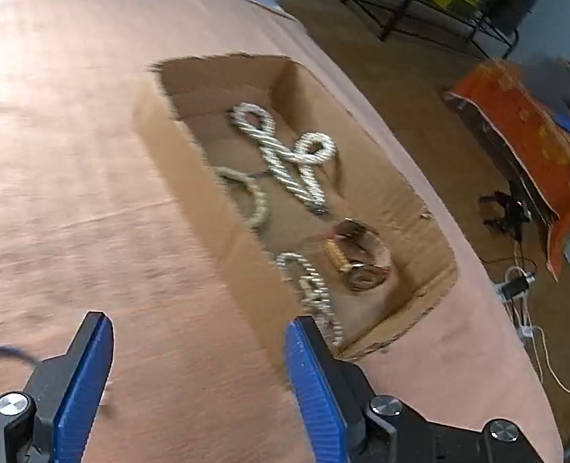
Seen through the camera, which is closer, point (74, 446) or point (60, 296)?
point (74, 446)

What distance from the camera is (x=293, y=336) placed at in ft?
0.364

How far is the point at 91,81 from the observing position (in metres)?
0.339

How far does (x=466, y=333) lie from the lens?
1.298 feet

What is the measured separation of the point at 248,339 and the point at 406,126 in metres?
1.213

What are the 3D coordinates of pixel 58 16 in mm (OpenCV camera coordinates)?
(-238, -240, 367)

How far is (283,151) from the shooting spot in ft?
1.225

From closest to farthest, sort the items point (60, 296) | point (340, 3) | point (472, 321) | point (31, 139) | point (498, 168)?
point (60, 296) → point (31, 139) → point (472, 321) → point (498, 168) → point (340, 3)

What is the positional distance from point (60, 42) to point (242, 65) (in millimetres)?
189

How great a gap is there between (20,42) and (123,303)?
0.289 metres

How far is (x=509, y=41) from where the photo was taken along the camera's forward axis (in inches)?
98.58

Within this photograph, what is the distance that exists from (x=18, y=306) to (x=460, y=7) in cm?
237.4

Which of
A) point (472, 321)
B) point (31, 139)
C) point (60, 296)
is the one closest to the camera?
point (60, 296)

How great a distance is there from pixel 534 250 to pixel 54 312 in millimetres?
1541

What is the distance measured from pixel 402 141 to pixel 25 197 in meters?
1.181

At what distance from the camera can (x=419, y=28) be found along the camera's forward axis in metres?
2.150

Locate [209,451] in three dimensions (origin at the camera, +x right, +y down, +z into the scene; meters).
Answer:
(-0.039, 0.131, 0.223)

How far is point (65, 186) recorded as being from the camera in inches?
10.65

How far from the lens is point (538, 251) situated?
135.9cm

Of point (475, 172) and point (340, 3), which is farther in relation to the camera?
point (340, 3)

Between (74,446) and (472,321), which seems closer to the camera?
(74,446)

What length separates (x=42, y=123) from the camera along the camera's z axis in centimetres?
28.9

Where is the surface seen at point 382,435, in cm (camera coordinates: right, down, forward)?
(2.1, 3.9, 7.4)
